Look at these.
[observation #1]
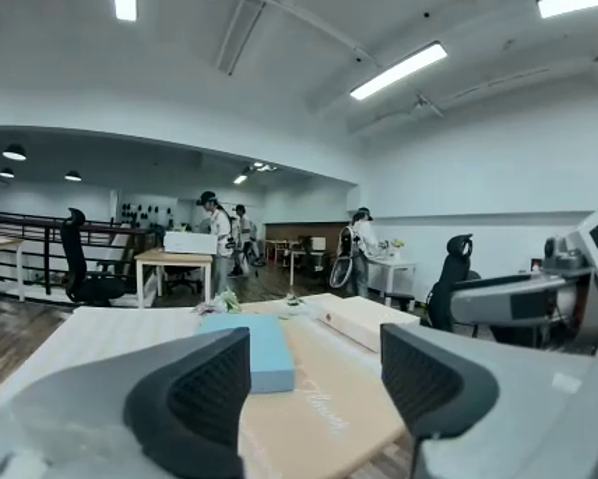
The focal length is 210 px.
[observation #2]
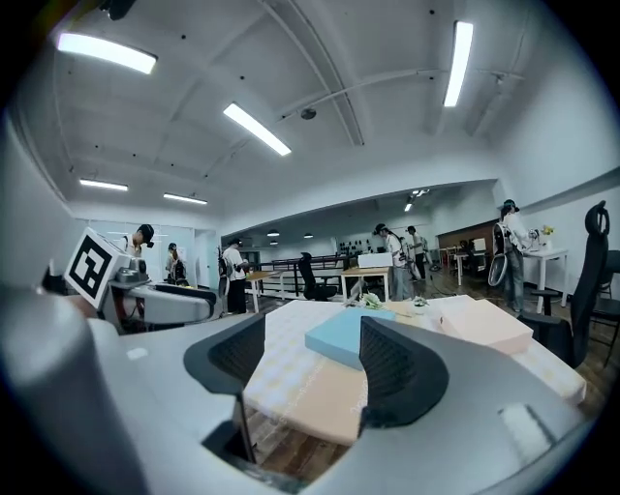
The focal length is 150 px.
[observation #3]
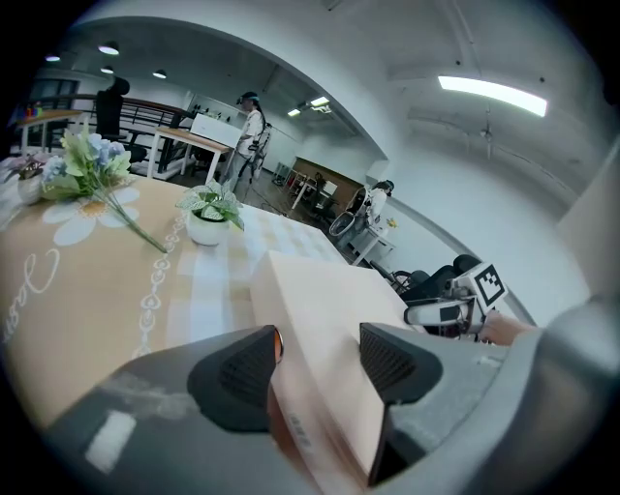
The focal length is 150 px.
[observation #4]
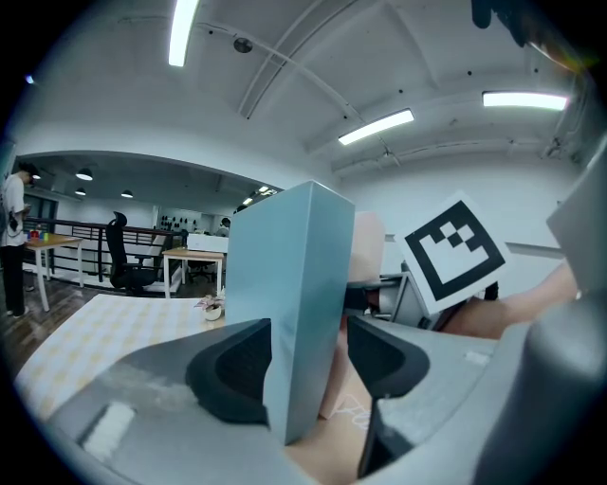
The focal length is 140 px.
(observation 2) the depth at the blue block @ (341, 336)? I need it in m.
0.43 m
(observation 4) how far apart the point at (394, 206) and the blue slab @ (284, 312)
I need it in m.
3.21 m
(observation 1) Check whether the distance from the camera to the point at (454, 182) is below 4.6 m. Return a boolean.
true
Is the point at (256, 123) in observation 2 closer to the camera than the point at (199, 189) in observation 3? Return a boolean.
false
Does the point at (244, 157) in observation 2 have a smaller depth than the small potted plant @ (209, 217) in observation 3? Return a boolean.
false
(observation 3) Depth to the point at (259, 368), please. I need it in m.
0.07 m
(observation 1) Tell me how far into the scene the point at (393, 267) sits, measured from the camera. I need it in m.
2.65 m
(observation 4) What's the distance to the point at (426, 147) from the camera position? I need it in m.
1.76 m
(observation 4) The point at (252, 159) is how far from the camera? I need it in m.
2.31 m
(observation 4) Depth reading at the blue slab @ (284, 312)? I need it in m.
0.10 m
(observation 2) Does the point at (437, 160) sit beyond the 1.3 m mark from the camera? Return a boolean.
true
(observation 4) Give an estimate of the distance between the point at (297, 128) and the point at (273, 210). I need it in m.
3.39 m
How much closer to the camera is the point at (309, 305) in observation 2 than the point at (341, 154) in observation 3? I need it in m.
2.87 m
